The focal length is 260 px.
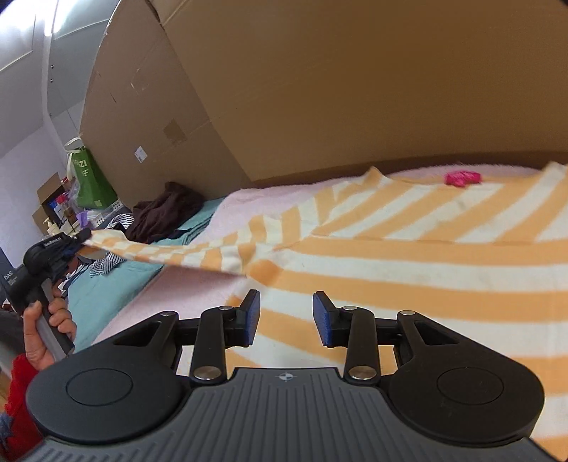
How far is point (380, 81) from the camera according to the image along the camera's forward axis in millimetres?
236

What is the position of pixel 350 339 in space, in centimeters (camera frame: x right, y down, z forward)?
(2.1, 3.4, 7.9)

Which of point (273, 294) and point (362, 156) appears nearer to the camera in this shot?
point (273, 294)

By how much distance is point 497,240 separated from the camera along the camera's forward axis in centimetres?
16.7

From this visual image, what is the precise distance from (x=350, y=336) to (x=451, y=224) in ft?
0.615

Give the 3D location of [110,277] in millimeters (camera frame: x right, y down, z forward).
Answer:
(-471, 117, 582)

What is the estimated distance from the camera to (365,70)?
235 millimetres

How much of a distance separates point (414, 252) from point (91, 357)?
0.735 feet

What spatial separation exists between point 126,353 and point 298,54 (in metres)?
0.321

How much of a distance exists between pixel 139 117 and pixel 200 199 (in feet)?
0.901

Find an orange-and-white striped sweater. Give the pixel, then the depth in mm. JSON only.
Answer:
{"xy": [408, 256], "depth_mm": 204}

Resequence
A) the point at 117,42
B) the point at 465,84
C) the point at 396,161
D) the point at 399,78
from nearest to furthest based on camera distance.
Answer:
the point at 465,84
the point at 399,78
the point at 396,161
the point at 117,42

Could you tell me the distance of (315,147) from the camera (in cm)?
34.8

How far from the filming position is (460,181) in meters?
0.226

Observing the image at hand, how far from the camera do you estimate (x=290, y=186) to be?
42.8cm

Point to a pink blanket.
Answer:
(170,284)

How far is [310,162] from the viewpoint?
1.223 ft

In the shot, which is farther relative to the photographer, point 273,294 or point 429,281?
point 273,294

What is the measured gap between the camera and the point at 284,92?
30.7 cm
